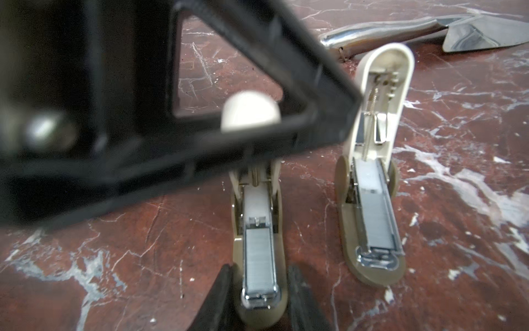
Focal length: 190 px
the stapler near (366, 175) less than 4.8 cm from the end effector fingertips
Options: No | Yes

No

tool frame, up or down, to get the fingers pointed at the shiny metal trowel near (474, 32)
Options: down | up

up

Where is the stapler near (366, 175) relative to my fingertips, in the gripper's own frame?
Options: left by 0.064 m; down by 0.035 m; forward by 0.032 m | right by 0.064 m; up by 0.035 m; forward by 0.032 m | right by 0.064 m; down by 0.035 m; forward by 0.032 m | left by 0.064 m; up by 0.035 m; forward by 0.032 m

right by 0.064 m; up by 0.035 m; forward by 0.032 m

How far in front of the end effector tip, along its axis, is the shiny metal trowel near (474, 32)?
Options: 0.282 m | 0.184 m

0.184 m

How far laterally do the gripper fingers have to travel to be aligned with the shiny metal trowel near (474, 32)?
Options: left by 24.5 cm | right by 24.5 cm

right by 24.5 cm

